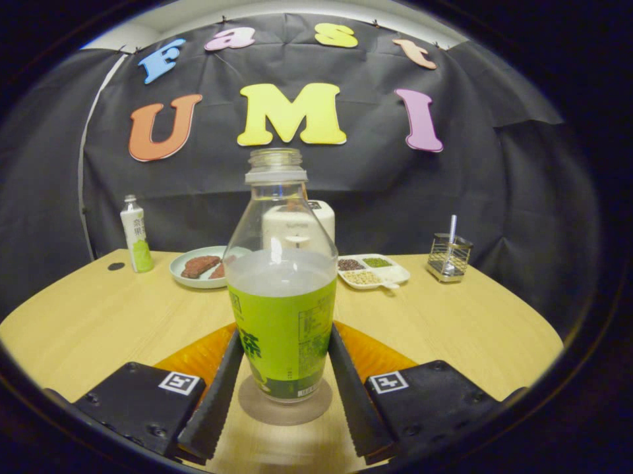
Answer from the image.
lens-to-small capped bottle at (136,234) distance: 0.364 meters
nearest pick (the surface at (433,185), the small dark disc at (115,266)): the small dark disc at (115,266)
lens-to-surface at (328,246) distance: 0.105 meters
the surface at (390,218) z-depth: 0.650 meters
